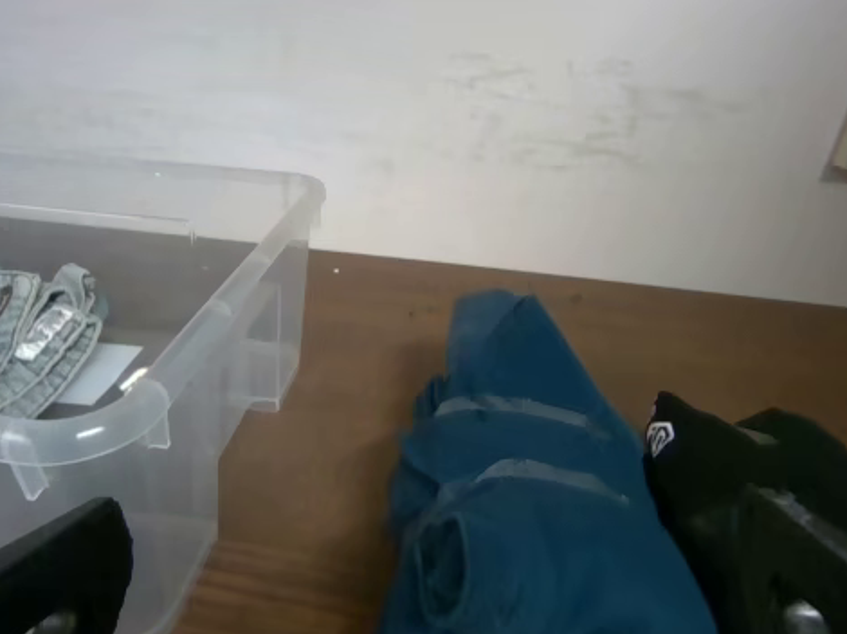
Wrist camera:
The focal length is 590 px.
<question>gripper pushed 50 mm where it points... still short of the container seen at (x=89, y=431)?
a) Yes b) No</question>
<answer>a</answer>
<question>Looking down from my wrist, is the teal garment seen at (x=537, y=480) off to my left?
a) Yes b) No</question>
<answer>b</answer>
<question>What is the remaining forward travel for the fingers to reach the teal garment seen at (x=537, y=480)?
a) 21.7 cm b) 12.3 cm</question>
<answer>b</answer>
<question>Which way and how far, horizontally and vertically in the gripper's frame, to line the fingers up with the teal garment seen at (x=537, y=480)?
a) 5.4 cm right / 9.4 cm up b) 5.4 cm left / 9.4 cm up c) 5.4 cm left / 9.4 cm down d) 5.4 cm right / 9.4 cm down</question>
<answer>d</answer>
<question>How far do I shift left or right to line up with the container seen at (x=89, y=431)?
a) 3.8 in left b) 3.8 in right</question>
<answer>a</answer>
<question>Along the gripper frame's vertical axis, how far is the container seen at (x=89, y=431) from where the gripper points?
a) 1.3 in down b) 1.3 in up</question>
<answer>a</answer>
